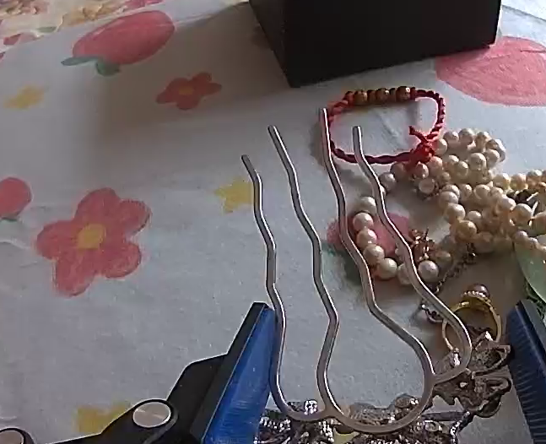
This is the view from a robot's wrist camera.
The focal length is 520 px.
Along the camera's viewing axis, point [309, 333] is 0.17 metres out.
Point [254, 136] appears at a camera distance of 0.25 metres.
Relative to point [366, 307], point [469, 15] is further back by 0.08 metres.
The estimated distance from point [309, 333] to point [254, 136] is 0.11 metres.
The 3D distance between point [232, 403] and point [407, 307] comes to 0.10 metres.
